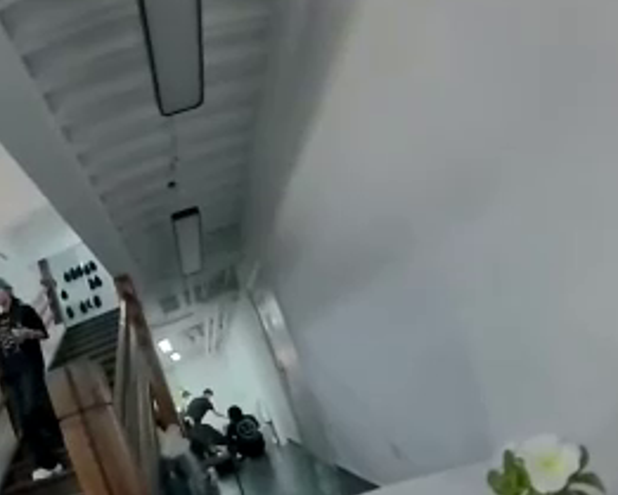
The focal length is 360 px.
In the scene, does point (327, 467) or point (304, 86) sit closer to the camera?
point (304, 86)

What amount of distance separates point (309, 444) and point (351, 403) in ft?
5.168

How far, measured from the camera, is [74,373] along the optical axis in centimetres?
84.6

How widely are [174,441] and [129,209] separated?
5.877ft

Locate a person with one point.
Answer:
(15, 361)

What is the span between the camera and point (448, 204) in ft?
4.069

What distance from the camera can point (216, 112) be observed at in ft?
7.334

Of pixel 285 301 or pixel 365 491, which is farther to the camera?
pixel 285 301

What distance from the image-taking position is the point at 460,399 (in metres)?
1.342

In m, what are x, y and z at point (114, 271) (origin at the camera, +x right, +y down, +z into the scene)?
(-1.666, 0.120, 2.879)

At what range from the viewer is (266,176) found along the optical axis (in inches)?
103.24

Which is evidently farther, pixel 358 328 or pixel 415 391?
pixel 358 328

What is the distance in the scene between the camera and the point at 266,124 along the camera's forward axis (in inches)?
92.53

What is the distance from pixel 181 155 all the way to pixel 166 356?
8.030 feet

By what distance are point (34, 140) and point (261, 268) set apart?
231.2cm

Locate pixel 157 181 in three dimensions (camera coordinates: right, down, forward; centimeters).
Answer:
(-101.7, -51.5, 246.9)

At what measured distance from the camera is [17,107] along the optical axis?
120.3cm

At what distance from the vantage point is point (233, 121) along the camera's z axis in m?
2.382
